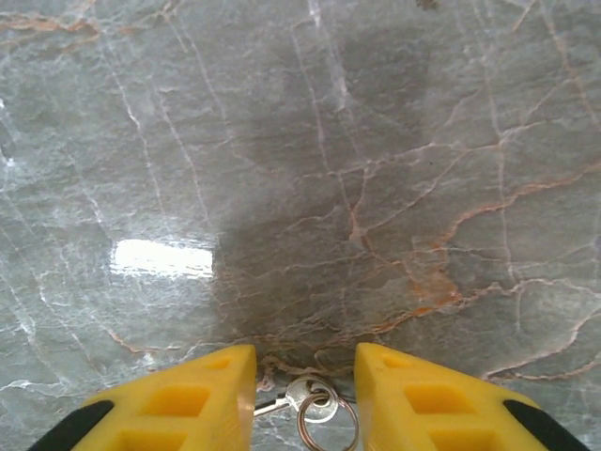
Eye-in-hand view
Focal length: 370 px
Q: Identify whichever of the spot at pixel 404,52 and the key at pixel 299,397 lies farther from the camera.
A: key at pixel 299,397
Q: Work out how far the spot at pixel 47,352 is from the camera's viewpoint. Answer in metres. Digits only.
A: 0.103
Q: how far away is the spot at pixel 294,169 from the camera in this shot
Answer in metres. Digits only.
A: 0.079
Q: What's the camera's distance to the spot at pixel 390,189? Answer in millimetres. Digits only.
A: 78
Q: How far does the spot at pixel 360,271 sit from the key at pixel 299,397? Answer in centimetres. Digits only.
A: 4.1
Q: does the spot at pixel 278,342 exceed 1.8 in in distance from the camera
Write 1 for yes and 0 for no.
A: 1
